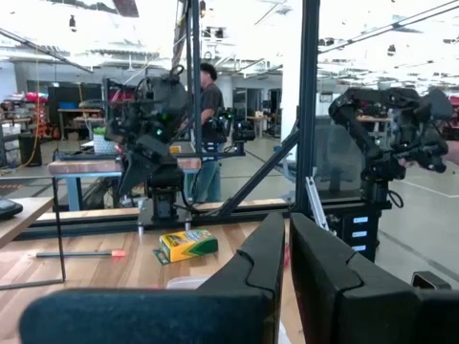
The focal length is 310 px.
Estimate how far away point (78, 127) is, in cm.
416.1
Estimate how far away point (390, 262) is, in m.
2.226
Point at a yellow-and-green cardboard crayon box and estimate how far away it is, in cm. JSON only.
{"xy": [183, 245], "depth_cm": 59.0}
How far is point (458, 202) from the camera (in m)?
3.678
